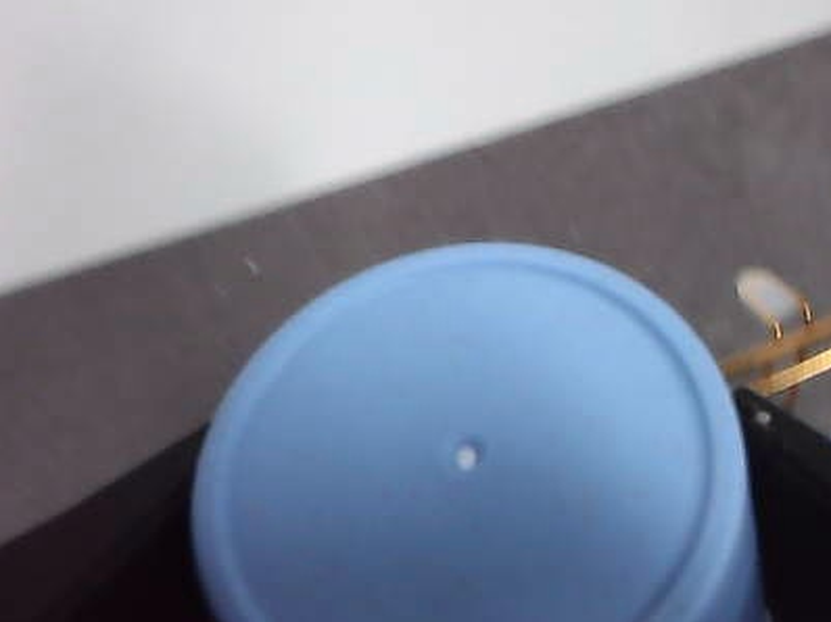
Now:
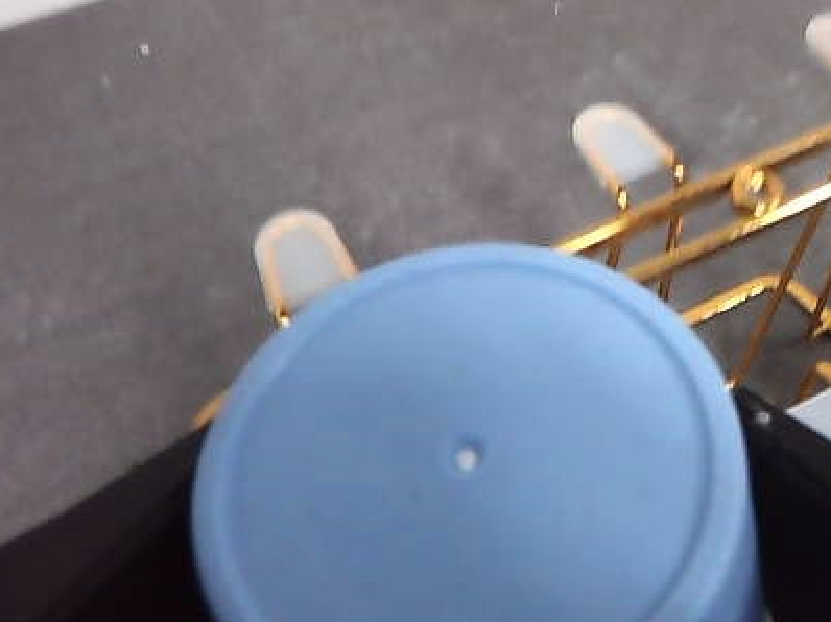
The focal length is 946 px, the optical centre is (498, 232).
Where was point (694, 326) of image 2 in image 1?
hidden
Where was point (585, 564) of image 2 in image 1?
moved
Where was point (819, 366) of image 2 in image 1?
hidden
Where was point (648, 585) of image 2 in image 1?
moved
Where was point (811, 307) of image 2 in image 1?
hidden
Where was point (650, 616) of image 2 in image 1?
moved
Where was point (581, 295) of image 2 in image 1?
moved
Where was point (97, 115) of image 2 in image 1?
[215, 320]
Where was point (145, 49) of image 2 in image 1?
[252, 265]
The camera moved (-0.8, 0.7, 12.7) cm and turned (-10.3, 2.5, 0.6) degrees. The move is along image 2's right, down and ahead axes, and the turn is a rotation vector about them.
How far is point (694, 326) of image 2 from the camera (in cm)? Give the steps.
In image 1: hidden, so can't triangulate
Depth by eye ≈ 38.9 cm
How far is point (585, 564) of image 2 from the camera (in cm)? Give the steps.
In image 1: it moved, so can't triangulate
Depth by eye ≈ 8.6 cm
